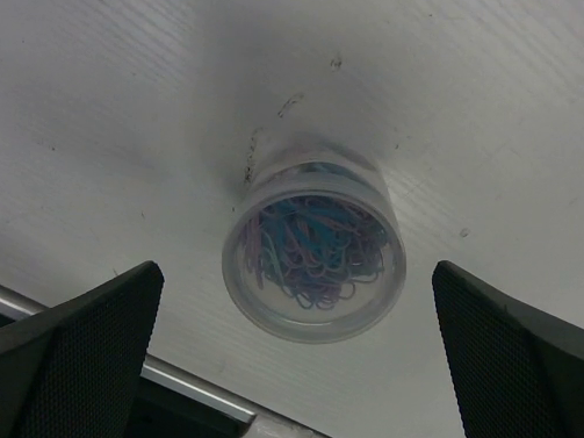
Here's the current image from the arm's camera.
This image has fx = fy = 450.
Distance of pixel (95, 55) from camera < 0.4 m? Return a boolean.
true
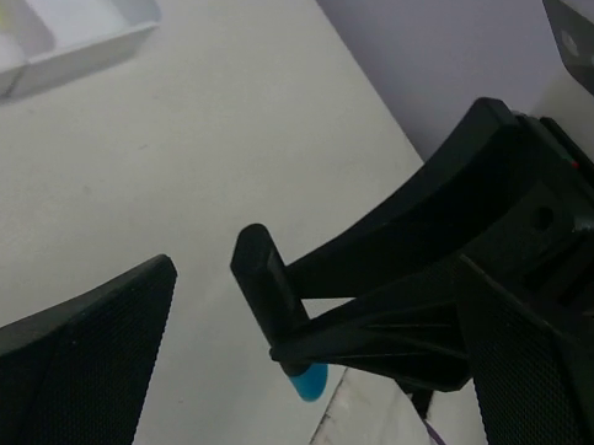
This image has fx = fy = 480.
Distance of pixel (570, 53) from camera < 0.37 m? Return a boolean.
true
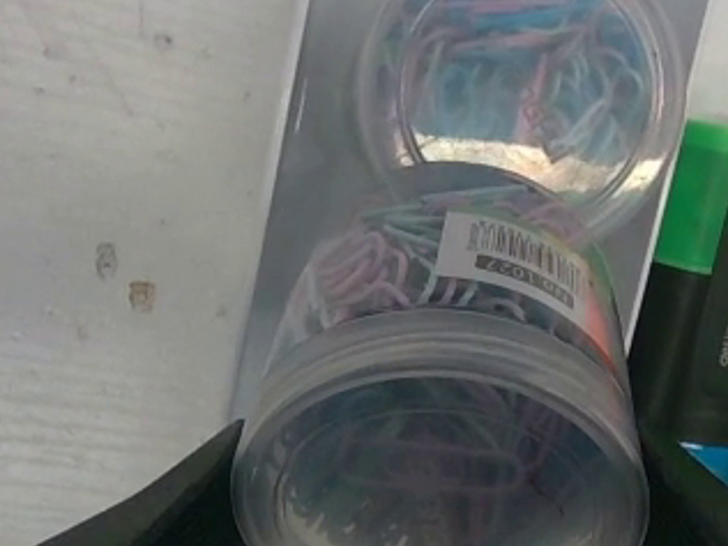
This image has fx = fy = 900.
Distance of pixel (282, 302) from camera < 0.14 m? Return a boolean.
false
